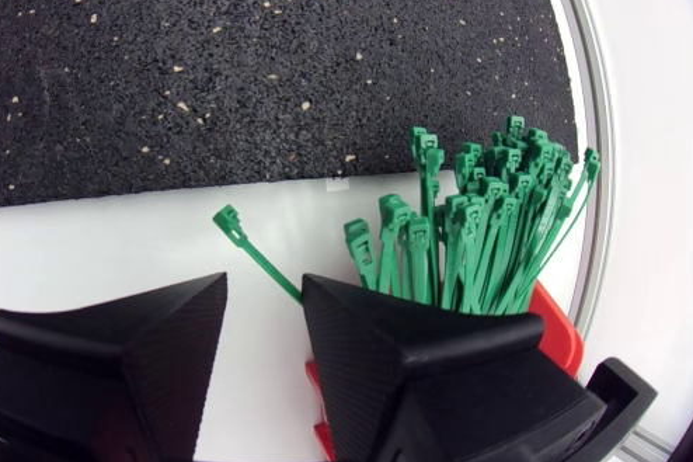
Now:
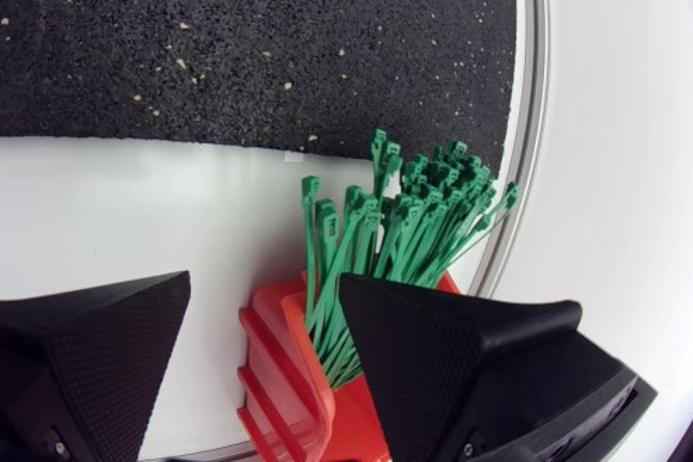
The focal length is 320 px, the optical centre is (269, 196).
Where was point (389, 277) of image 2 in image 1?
[462, 304]
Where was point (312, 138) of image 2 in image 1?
[349, 158]
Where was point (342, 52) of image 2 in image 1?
[360, 56]
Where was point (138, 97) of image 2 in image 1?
[145, 149]
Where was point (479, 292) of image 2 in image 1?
[582, 301]
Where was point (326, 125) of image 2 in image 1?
[362, 141]
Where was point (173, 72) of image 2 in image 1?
[176, 117]
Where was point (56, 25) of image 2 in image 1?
[59, 95]
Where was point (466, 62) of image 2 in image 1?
[506, 36]
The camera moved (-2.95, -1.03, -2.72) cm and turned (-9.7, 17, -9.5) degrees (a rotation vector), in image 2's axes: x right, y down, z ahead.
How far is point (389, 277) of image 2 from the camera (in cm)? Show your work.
In image 1: (462, 304)
Lens distortion: too large to triangulate
Estimated depth ~ 16.8 cm
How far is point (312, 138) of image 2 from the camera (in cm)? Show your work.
In image 1: (349, 158)
Lens distortion: small
With the camera's turn undone = (349, 158) rotated by (9.7, -17, 9.5) degrees = (263, 109)
Disparity in x = 263 - 312 = -49 px
Pixels from centre = 263 - 269 = -6 px
Depth = (focal length * move right - pixels from centre * move ahead) / disparity = (320 * (-2.95) - (-6) * (-2.72)) / (-49) = (-944 - 16.32) / (-49) = -960.32 / (-49) = 19.6 cm
